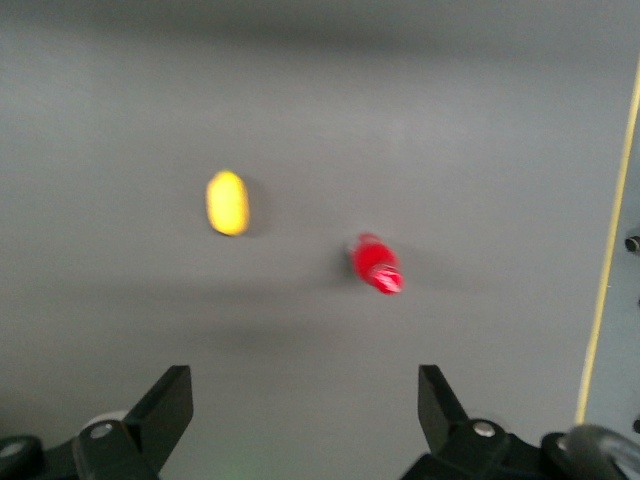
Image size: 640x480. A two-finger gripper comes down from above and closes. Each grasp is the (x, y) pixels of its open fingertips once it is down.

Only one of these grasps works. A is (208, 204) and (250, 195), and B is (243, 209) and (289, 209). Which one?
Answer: A

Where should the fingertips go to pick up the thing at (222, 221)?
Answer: [[206, 202], [252, 203]]

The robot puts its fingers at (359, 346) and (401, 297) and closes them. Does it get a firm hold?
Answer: No

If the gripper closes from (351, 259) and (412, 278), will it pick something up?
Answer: Yes

